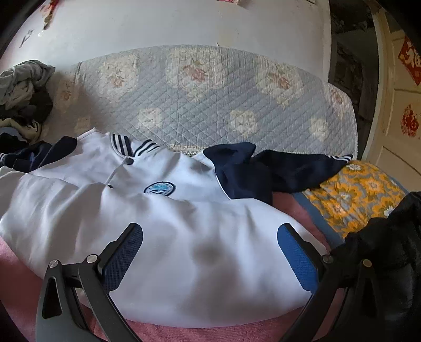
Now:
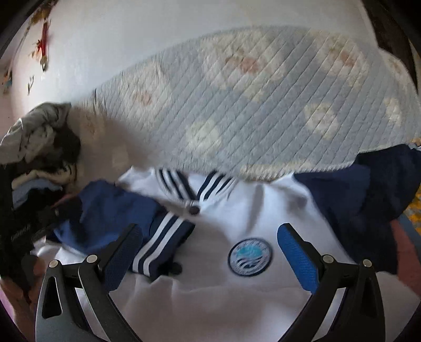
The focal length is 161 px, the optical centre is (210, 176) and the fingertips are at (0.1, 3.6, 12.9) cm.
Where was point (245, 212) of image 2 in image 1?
[163, 166]
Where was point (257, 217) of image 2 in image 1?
[171, 170]
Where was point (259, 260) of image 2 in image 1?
[164, 191]
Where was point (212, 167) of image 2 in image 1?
[150, 141]
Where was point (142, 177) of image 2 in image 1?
[99, 136]
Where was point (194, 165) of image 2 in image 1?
[138, 137]
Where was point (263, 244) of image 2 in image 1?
[170, 184]
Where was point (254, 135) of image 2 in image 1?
[186, 124]
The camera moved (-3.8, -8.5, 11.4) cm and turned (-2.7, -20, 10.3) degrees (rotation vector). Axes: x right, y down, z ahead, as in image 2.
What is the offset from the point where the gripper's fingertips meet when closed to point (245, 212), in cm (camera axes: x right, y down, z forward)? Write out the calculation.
In image 1: (163, 166)
Lens distortion: small
Without the rotation = (163, 166) rotated by (2.7, 20, -10.3) degrees = (218, 162)
Parallax in y = 162 − 212 = -50 px
Pixels from centre = 162 − 176 = -14 px
Depth = (focal length × move down − pixels from centre × move ahead) / parallax = (161 × (-8.5) − (-14) × 11.4) / (-50) = (-1368.5 − (-159.6)) / (-50) = -1208.9 / (-50) = 24.2 cm
Right of the camera ≈ 5.4 cm
Down from the camera ≈ 5.5 cm
From the fingertips = (right, down, depth) − fingertips = (5.4, 5.5, 24.2) − (0.1, 3.6, 12.9) = (5.3, 1.9, 11.3) cm
Between the fingers? no
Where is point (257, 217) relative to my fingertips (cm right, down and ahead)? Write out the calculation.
In image 1: (171, 170)
Lens distortion: small
Without the rotation = (171, 170) rotated by (2.7, 20, -10.3) degrees = (227, 164)
Parallax in y = 164 − 217 = -53 px
Pixels from centre = 164 − 176 = -12 px
Depth = (focal length × move down − pixels from centre × move ahead) / parallax = (161 × (-8.5) − (-12) × 11.4) / (-53) = (-1368.5 − (-136.8)) / (-53) = -1231.7 / (-53) = 23.2 cm
Right of the camera ≈ 7.2 cm
Down from the camera ≈ 6.1 cm
From the fingertips = (right, down, depth) − fingertips = (7.2, 6.1, 23.2) − (0.1, 3.6, 12.9) = (7.1, 2.5, 10.3) cm
Between the fingers? no
